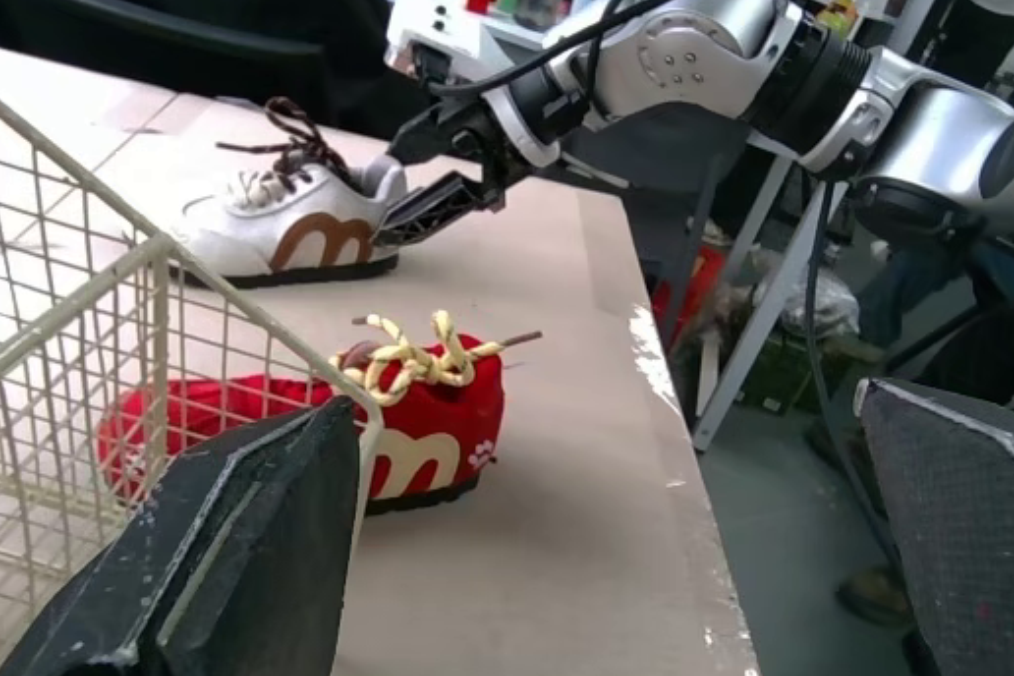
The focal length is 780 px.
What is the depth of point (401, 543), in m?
0.33
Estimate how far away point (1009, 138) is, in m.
0.33
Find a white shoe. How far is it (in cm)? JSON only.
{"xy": [291, 223], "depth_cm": 42.2}
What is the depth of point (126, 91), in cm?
61.5
